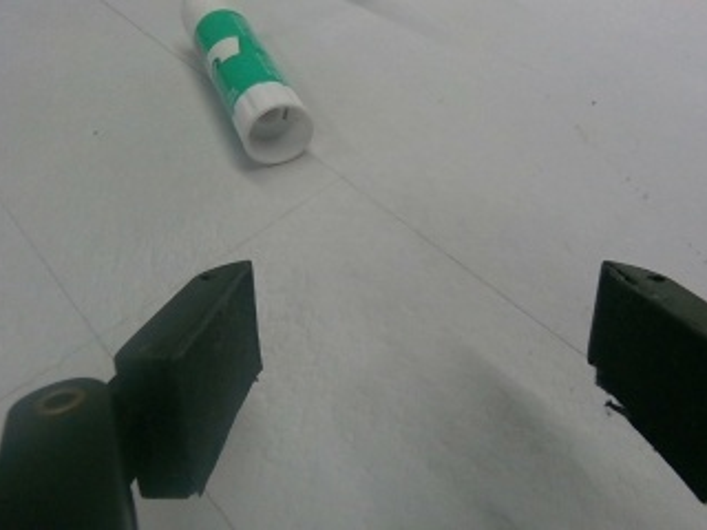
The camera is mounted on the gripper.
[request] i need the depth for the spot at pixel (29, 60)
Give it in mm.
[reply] About 225 millimeters.
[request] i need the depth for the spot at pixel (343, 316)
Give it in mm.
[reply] About 139 millimeters.
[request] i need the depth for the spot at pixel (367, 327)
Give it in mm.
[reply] About 136 millimeters.
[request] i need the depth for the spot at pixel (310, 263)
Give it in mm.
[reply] About 151 millimeters.
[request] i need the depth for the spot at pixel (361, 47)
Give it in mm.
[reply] About 224 millimeters.
